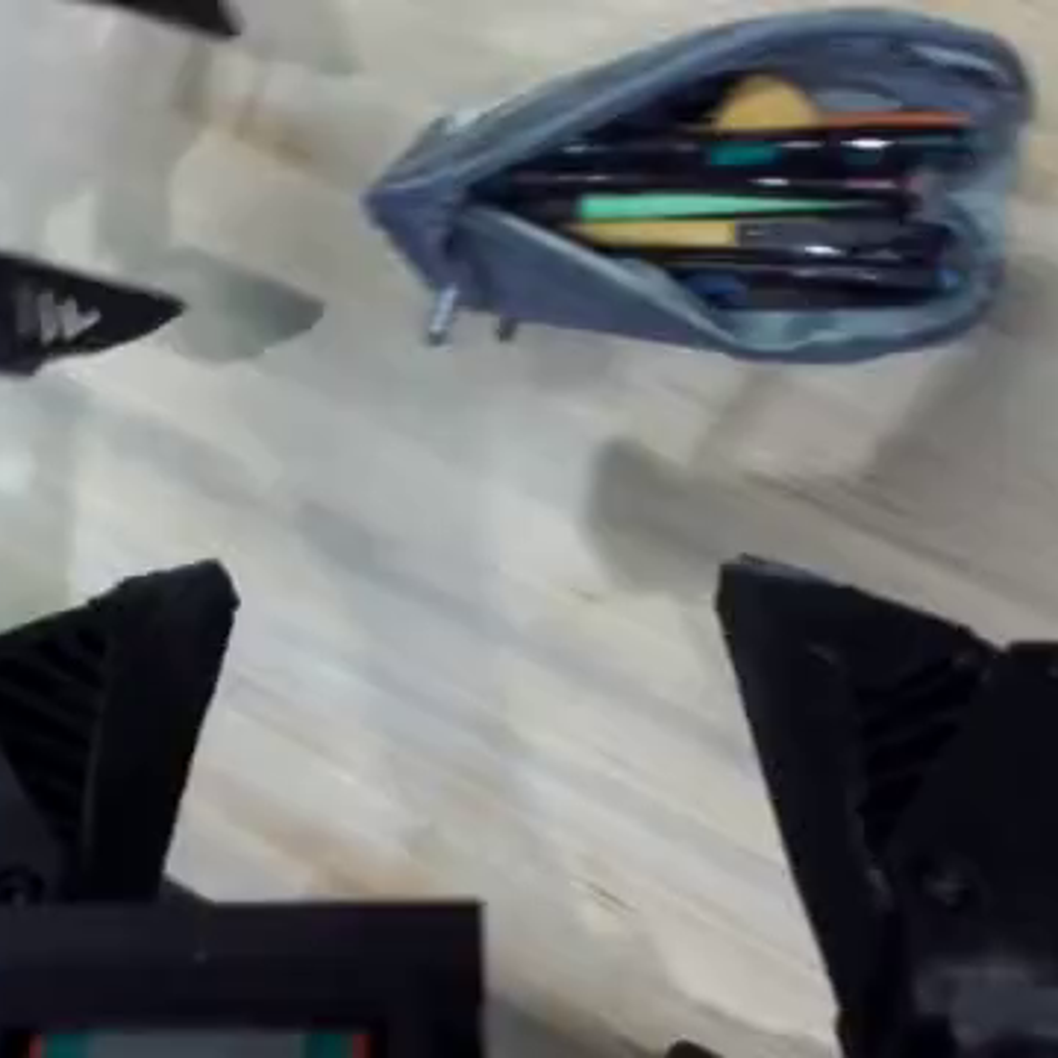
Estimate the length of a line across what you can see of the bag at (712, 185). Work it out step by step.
True span ≈ 21.8 cm
Endpoints: (377, 185), (1012, 185)
Span in the image = 1012 - 377 = 635 px
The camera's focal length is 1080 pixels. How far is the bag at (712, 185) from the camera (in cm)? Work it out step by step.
Depth = focal length * true span / span in the image = 1080 * 21.8 / 635 = 37.1 cm
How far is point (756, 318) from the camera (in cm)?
37.9
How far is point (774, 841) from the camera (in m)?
0.46
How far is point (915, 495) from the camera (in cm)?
42.2
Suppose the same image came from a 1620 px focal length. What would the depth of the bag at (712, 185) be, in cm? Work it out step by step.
Depth = focal length * true span / span in the image = 1620 * 21.8 / 635 = 55.6 cm
